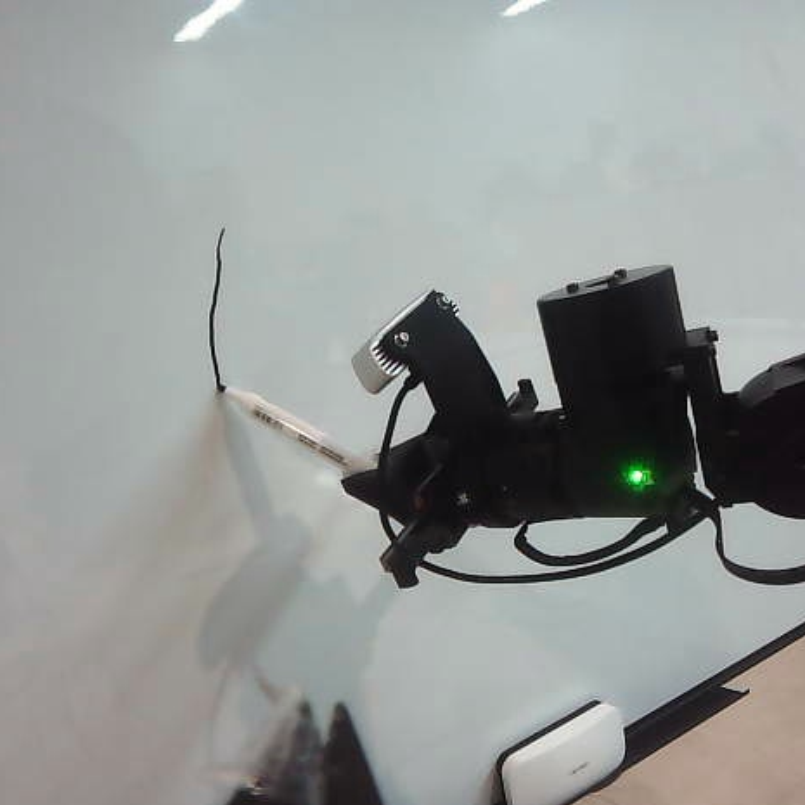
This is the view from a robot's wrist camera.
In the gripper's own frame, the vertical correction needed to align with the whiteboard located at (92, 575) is 25.1 cm down.
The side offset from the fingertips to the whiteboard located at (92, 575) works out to 18.5 cm to the left.
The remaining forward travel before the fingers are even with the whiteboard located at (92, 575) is 32.3 cm.
